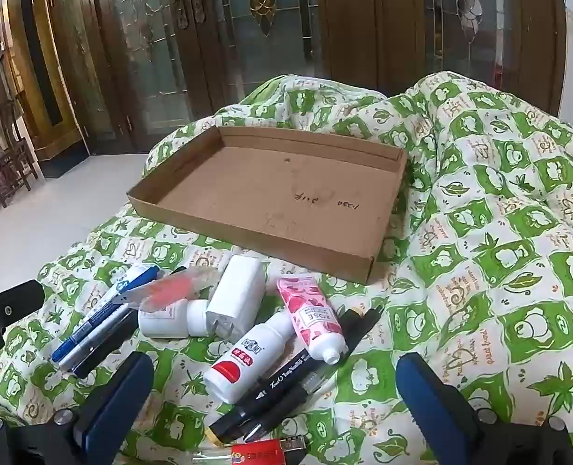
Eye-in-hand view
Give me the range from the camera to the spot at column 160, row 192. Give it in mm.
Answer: 371 mm
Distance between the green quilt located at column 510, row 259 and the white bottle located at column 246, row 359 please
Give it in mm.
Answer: 198 mm
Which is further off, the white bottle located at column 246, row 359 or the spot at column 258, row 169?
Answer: the spot at column 258, row 169
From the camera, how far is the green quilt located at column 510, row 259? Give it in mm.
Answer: 157 mm
